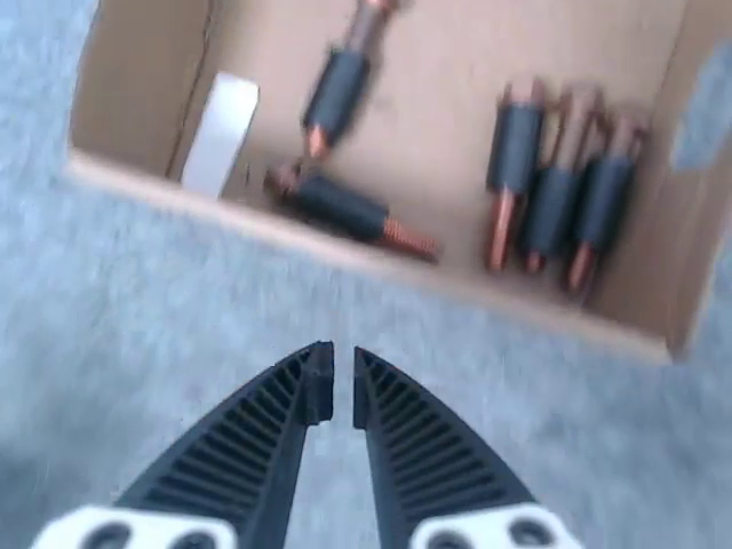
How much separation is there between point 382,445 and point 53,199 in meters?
0.189

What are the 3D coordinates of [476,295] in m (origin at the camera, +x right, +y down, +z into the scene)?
(0.029, 0.006, 0.147)

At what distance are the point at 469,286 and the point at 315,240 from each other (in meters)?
0.046

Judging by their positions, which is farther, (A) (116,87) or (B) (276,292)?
(B) (276,292)

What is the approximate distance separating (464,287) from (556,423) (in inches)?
4.11

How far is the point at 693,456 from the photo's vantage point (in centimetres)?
21.7

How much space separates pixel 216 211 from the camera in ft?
0.485

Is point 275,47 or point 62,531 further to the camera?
point 275,47

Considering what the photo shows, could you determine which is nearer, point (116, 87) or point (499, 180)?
point (116, 87)

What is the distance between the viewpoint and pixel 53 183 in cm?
21.4

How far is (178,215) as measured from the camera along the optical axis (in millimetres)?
215

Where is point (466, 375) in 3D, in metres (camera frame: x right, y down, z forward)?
(0.038, 0.042, 0.216)

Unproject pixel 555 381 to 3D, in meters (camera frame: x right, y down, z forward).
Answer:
(0.075, 0.045, 0.216)

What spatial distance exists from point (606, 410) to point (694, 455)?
4.2cm

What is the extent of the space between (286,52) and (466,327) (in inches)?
5.33

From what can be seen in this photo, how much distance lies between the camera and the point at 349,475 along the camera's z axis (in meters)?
0.218

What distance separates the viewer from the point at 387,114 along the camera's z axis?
8.36 inches

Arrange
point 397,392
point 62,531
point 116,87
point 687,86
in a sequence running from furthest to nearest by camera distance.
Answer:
point 687,86, point 116,87, point 397,392, point 62,531

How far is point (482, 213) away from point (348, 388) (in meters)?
0.092

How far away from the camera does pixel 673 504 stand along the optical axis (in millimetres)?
218

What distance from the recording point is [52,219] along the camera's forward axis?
214 millimetres

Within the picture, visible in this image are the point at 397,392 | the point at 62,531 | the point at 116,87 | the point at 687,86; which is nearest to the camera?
the point at 62,531

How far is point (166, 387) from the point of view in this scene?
216mm
